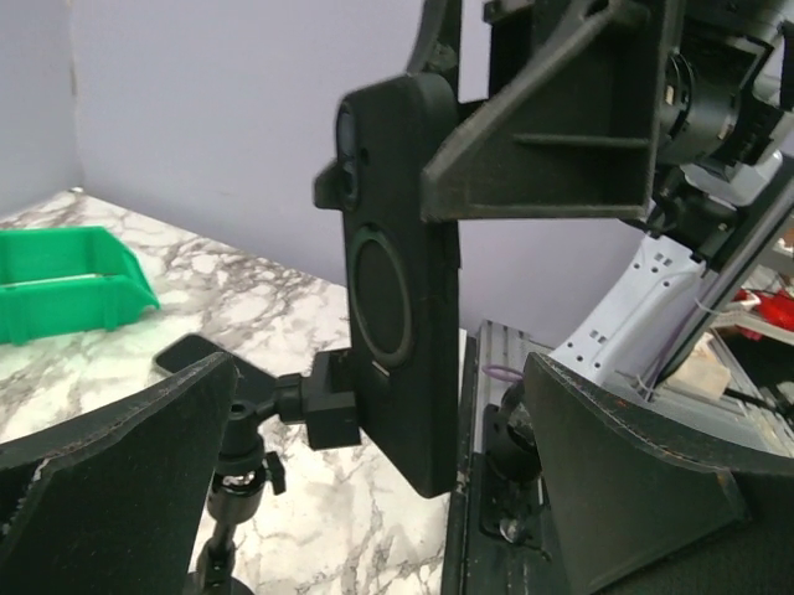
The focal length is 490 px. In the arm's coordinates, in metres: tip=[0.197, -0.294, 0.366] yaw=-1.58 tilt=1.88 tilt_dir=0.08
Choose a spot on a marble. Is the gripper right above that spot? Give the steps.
Marble: at (349, 532)
Going straight down, the gripper lands: below the picture
Error right in the picture: about 0.050 m
Error up in the picture: about 0.169 m
Picture right, in the arm's axes = (cos(yaw), sin(yaw)) = (cos(-1.58), sin(-1.58)) = (-0.009, -1.000)
Picture up, in the arm's axes = (-sin(yaw), cos(yaw)) = (1.000, -0.009)
Move = error right * picture right + error up * picture up = 0.050 * (-0.009, -1.000) + 0.169 * (1.000, -0.009) = (0.169, -0.052) m
New position = tip + move = (0.197, -0.294) + (0.169, -0.052) = (0.366, -0.346) m
Distance to move = sqrt(0.169^2 + (-0.052)^2) = 0.177 m
Lined up (within 0.02 m)? 0.177 >= 0.02, so no
